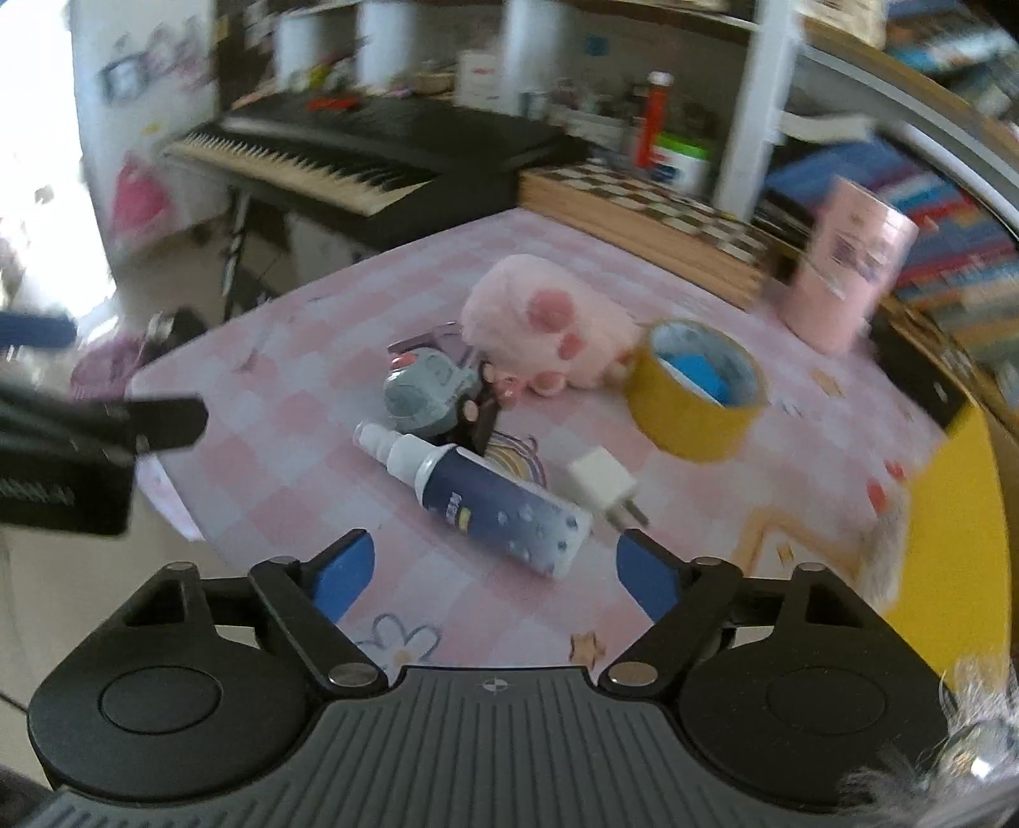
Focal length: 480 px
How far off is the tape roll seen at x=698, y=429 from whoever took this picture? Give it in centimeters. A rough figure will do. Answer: Around 25 centimeters
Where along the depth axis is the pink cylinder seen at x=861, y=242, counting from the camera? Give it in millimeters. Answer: Around 299 millimeters
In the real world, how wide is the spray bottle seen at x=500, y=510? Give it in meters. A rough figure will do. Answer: Around 0.03 meters
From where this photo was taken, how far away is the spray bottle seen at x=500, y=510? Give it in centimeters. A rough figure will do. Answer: Around 19 centimeters
